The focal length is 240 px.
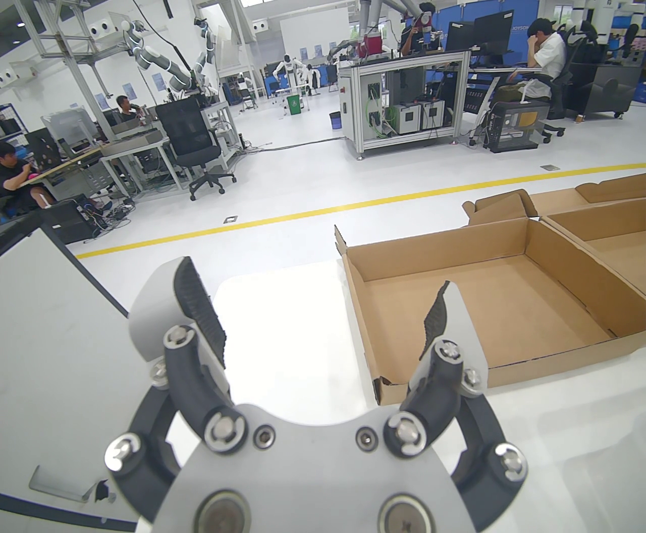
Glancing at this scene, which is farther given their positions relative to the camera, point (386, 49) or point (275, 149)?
point (275, 149)

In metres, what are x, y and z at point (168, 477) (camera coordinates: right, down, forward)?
(-0.039, 0.056, 0.060)

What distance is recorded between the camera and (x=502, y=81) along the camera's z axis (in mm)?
2408

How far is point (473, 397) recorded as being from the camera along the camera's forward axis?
0.245ft

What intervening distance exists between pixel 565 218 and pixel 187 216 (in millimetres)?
2855

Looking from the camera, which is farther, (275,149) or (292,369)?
(275,149)

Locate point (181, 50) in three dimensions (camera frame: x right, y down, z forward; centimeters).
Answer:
(-193.8, -319.1, 326.7)

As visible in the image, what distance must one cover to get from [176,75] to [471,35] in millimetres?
3351

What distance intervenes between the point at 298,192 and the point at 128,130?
2.862 m

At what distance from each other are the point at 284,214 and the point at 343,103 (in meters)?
1.806

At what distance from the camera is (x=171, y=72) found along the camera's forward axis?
2.671 meters

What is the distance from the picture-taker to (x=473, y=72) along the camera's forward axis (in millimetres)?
2373

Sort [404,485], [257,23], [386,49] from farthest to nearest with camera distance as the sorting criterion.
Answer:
[257,23], [386,49], [404,485]

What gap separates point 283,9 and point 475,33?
15.002ft

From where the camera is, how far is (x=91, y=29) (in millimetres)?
2691

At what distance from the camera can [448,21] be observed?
2.698 m

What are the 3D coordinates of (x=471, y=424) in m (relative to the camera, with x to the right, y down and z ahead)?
(0.049, 0.049, 0.073)

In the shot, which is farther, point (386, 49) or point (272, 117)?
point (272, 117)

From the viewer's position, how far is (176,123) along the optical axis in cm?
266.6

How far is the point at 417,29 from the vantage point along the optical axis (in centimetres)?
251.5

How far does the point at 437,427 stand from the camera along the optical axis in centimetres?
6.3

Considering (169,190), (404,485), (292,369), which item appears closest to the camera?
(404,485)

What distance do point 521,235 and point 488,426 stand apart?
1.470 ft
